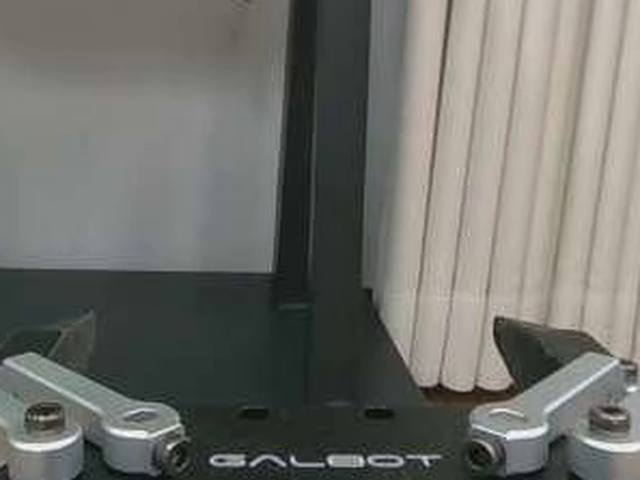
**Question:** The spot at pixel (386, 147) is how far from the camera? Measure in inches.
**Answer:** 36.7 inches, roughly.

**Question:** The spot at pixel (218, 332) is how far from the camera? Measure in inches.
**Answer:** 32.6 inches, roughly.

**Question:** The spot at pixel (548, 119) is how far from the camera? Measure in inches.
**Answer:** 32.2 inches, roughly.

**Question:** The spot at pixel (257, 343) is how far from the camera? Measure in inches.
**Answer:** 32.1 inches, roughly.

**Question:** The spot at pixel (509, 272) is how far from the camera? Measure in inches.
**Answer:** 33.8 inches, roughly.

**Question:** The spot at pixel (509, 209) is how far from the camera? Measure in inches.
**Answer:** 32.9 inches, roughly.

